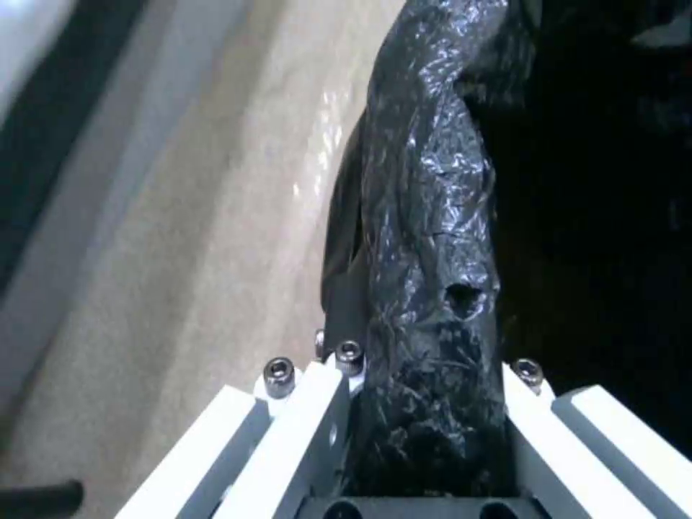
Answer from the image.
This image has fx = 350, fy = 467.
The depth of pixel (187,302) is 17.9 in.
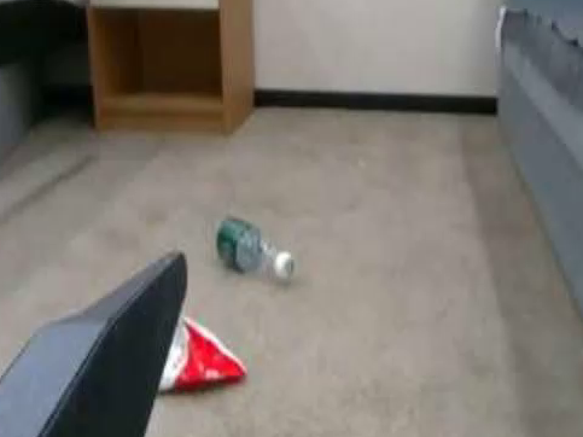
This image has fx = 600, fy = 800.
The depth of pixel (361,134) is 69.1 in.
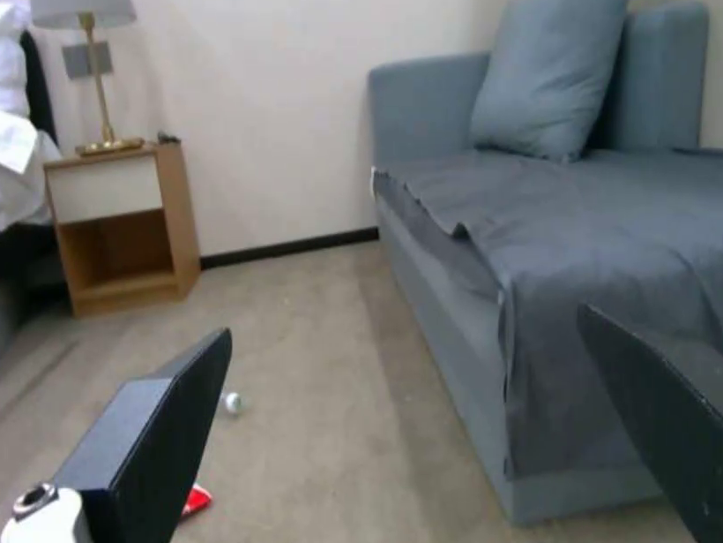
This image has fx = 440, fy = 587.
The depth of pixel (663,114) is 43.3 in.
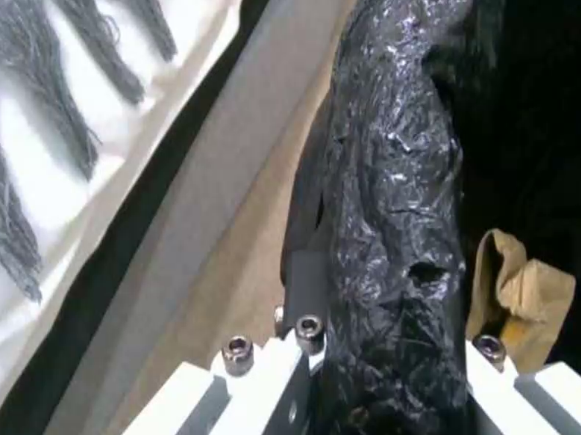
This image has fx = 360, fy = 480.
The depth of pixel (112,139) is 13.1 in.
